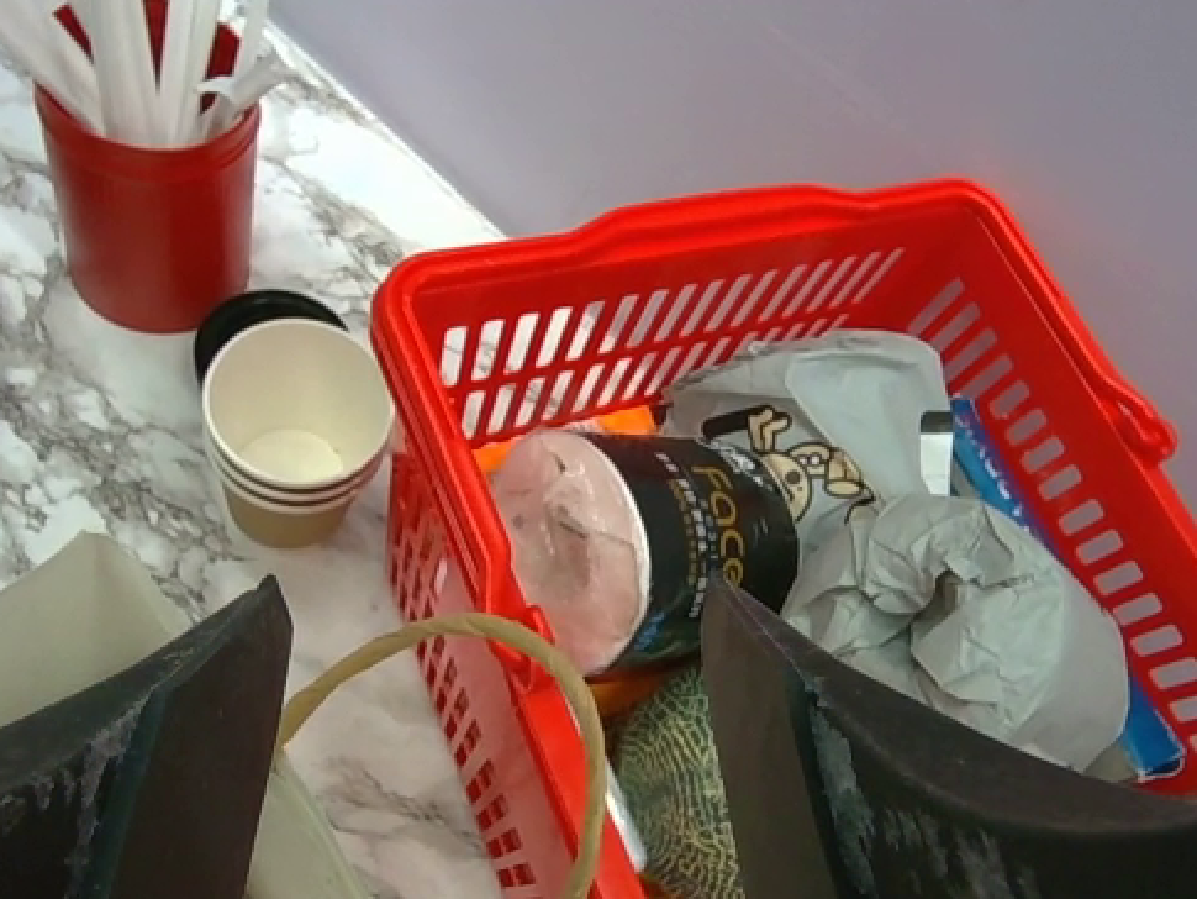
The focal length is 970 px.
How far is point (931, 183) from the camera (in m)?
0.454
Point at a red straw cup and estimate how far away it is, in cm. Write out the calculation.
Position in the image: (156, 221)
Edges: (60, 208), (250, 220)
Span in the image = sqrt((250 - 60)^2 + (220 - 208)^2) = 190 px
Actual span ≈ 9.6 cm
Distance from the camera = focal length * actual span / span in the image = 970 * 9.6 / 190 = 49.0 cm
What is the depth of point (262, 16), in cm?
46.7
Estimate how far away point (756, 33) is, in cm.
49.3
